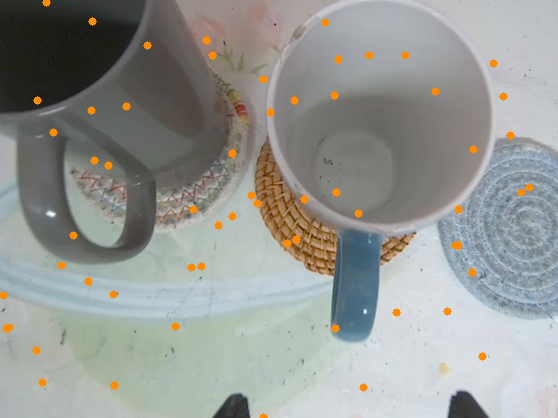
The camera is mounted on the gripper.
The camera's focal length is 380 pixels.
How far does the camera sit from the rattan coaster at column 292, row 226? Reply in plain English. As far as I can tell, the rattan coaster at column 292, row 226 is 232 mm from the camera.
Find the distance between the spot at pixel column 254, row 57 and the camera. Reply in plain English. The z-distance from the camera to the spot at pixel column 254, row 57 is 254 mm.
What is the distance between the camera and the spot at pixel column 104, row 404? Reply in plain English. From where the picture was taken, the spot at pixel column 104, row 404 is about 233 mm away.
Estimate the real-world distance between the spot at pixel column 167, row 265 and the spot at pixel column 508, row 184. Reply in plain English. The spot at pixel column 167, row 265 and the spot at pixel column 508, row 184 are 215 mm apart.
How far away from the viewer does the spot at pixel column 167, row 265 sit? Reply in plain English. In this image, the depth of the spot at pixel column 167, row 265 is roughly 240 mm.
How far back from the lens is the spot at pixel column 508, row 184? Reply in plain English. The z-distance from the camera to the spot at pixel column 508, row 184 is 222 mm.
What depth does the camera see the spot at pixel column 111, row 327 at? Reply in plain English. As far as I can tell, the spot at pixel column 111, row 327 is 239 mm from the camera.
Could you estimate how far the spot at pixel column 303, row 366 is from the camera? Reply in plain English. The spot at pixel column 303, row 366 lies at roughly 225 mm from the camera.
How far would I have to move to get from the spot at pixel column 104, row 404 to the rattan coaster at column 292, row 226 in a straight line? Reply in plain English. The distance from the spot at pixel column 104, row 404 to the rattan coaster at column 292, row 226 is 135 mm.
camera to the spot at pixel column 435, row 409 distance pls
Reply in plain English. The picture puts the spot at pixel column 435, row 409 at a depth of 214 mm.
